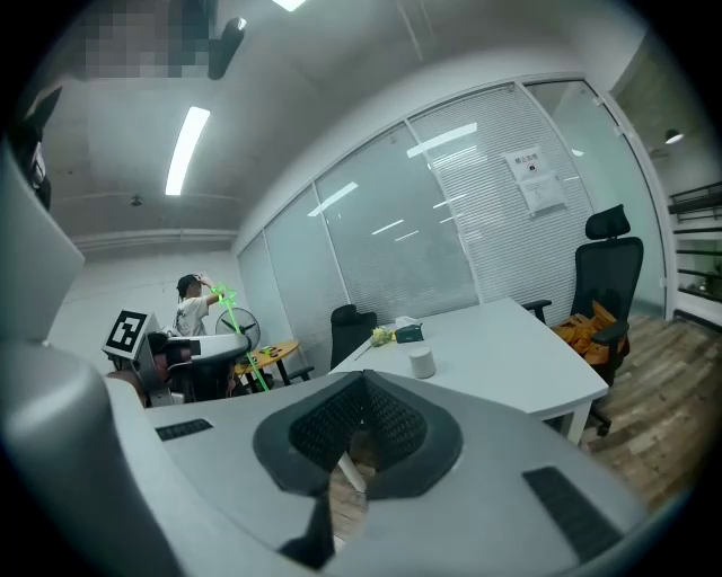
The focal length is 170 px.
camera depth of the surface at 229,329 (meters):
2.251
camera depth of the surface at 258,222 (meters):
2.216
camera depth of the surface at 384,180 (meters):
1.286
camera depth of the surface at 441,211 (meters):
1.121
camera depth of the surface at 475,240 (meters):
1.037
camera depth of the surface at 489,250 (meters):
1.004
